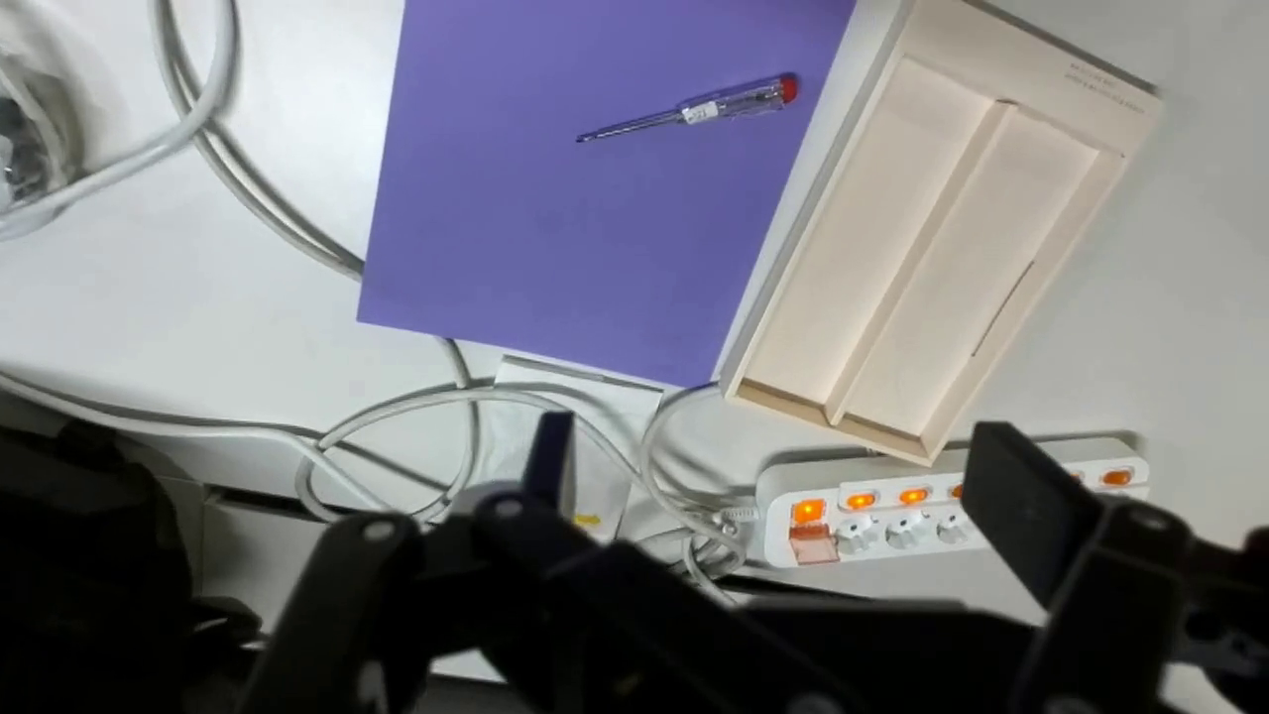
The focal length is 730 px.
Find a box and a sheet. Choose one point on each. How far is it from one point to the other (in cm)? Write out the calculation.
Box: at (1031, 73), depth ≈ 44.8 cm
Sheet: at (555, 239), depth ≈ 49.5 cm
Gap across the image ≈ 31.3 cm
Depth gap = 49.5 - 44.8 = 4.7 cm
Straight-line distance = sqrt(gap across the image^2 + depth gap^2) = sqrt(31.3^2 + 4.7^2) = 31.7 cm
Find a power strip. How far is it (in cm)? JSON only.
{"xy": [931, 499], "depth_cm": 58.8}
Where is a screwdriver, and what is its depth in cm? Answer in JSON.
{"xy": [704, 112], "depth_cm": 45.4}
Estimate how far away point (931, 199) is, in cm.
49.9
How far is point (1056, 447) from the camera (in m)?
0.60
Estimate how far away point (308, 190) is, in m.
0.47
